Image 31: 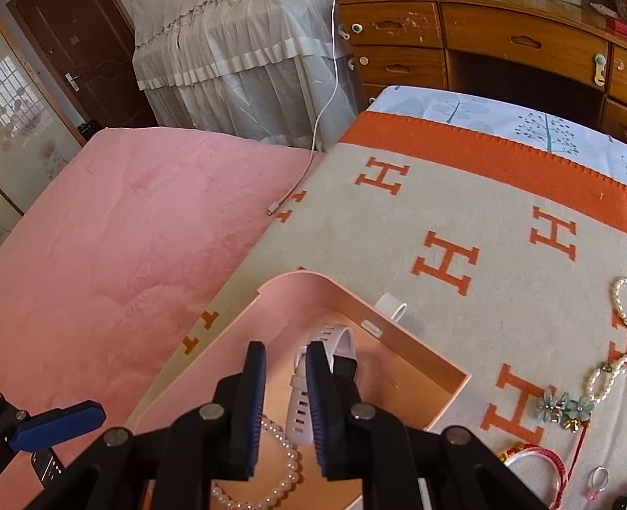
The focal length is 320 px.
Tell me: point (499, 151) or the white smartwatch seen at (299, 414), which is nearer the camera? The white smartwatch seen at (299, 414).
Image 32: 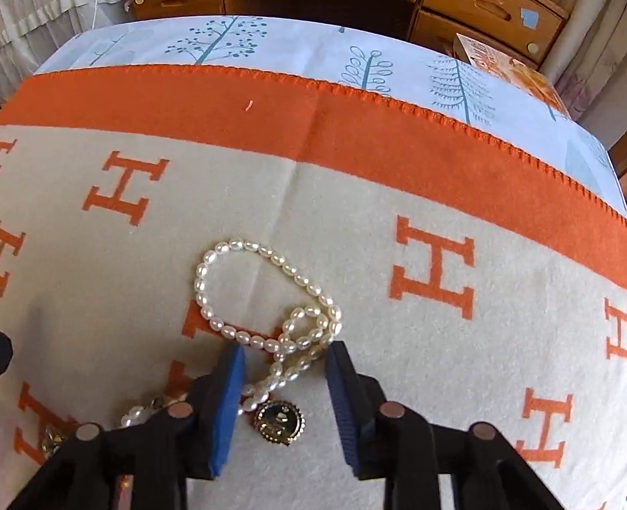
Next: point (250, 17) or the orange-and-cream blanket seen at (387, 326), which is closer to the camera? The orange-and-cream blanket seen at (387, 326).
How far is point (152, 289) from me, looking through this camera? 13.1 cm.
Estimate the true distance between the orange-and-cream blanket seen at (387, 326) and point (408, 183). 7.9 cm.
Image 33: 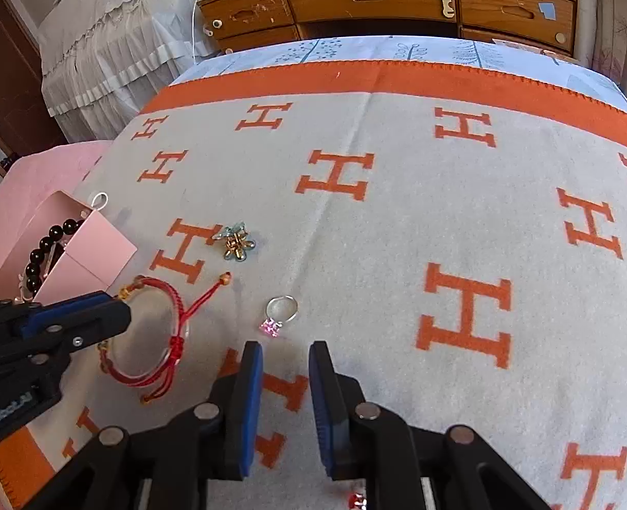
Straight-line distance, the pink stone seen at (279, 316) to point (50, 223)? 25.8 cm.
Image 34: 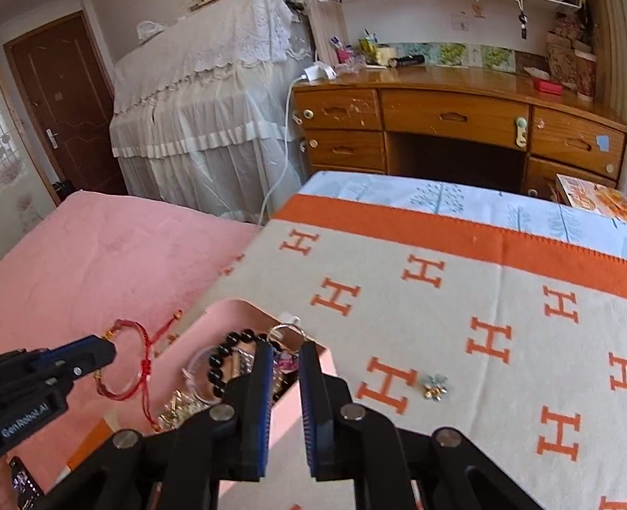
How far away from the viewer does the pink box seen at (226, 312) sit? 30.8 cm.
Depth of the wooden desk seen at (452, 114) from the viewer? 83.9 cm.
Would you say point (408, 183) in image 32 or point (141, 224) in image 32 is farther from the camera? Point (408, 183) in image 32.
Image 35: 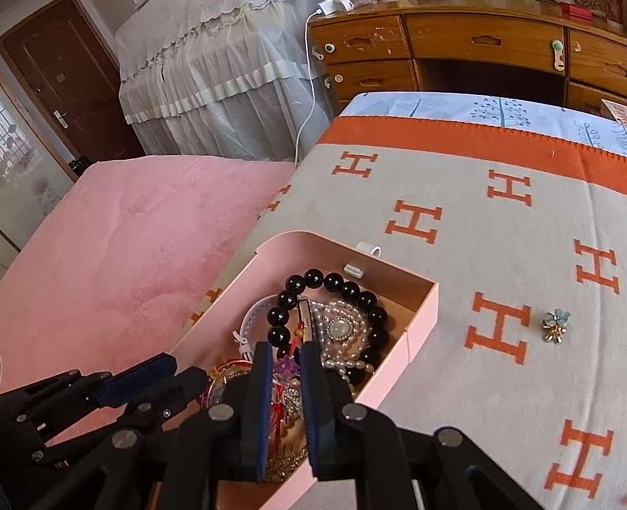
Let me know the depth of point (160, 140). 176.5 cm.
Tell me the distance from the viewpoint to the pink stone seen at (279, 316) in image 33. 15.4 cm.
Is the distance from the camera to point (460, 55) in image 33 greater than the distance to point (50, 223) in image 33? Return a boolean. True
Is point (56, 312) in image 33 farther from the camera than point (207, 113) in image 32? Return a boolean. False
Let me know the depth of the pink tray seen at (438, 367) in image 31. 15.1 cm.
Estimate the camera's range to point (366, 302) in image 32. 13.8 cm.
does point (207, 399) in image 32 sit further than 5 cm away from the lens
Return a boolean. True
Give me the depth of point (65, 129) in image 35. 204.9 cm.
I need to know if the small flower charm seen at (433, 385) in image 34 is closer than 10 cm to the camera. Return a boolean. False
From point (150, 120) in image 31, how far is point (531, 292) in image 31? 330.2 cm.
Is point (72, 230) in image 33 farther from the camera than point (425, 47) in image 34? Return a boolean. False
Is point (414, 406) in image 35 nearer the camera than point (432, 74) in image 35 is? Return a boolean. True
